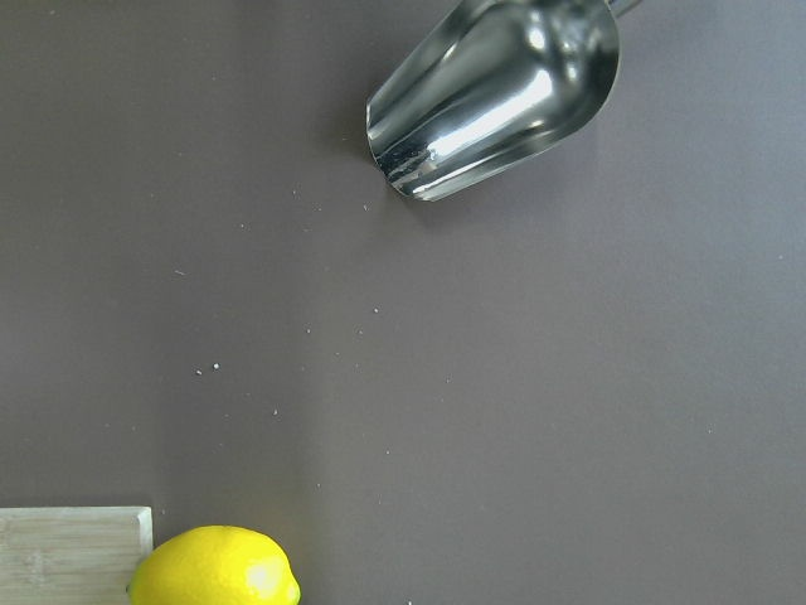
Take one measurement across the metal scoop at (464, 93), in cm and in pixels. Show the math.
Real span ≈ 15.0 cm
Opposite edges: (368, 141), (615, 21)
Apparent span = √((615 − 368)² + (141 − 21)²) = 275 px
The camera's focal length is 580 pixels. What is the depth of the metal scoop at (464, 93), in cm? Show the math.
Distance from the camera = focal length × real span ÷ apparent span = 580 × 15.0 ÷ 275 = 31.6 cm
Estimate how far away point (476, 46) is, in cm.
33.0
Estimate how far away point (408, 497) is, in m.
0.361
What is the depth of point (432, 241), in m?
0.358
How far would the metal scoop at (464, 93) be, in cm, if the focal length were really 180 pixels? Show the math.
Distance from the camera = focal length × real span ÷ apparent span = 180 × 15.0 ÷ 275 = 9.8 cm
